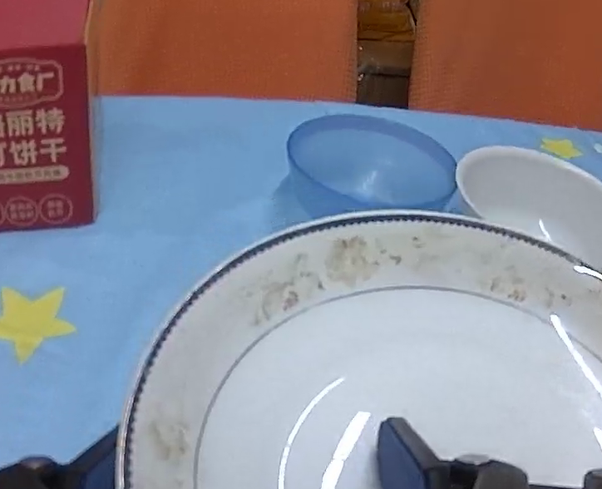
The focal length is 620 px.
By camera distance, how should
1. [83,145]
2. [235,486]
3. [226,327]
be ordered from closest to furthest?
[235,486]
[226,327]
[83,145]

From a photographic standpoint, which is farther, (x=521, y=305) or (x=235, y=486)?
(x=521, y=305)

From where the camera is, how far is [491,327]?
0.609 feet

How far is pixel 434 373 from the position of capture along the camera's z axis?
173 millimetres

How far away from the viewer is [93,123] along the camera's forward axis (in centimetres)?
32.1

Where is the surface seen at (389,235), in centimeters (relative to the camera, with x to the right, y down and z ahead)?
(2.7, -0.3, 18.9)

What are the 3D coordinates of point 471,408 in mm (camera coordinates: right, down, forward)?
(49, 46, 167)

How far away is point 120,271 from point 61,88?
0.327ft

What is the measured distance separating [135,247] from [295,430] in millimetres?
203

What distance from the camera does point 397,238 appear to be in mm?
190

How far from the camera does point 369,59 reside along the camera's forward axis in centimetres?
117.1

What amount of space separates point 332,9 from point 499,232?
2.325ft

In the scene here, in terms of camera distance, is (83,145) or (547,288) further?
(83,145)

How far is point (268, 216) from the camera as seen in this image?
367 mm

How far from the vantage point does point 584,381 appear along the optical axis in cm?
17.7

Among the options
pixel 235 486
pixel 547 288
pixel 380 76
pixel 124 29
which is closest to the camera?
pixel 235 486

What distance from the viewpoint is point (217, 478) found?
0.14 meters

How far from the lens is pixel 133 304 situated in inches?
11.73

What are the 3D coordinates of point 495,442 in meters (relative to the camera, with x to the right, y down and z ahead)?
(0.055, 0.055, 0.161)

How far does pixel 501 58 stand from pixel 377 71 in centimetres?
28.7

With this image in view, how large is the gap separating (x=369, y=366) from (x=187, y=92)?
771 millimetres

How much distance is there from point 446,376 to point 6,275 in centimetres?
23.6

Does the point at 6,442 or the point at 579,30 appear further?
the point at 579,30
